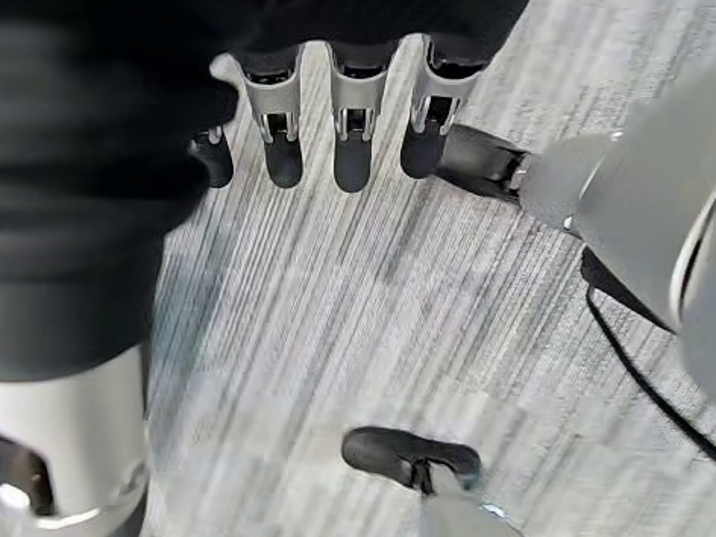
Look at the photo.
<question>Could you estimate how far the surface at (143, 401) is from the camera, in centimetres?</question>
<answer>about 7cm</answer>
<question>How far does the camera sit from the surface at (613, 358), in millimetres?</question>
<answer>about 594mm</answer>
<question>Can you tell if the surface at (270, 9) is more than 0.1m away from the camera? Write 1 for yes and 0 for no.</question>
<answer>0</answer>
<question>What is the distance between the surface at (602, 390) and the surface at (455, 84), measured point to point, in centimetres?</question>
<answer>about 57cm</answer>
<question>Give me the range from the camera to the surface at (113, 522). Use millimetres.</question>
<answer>about 71mm</answer>
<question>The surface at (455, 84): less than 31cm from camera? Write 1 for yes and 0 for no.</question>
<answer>1</answer>
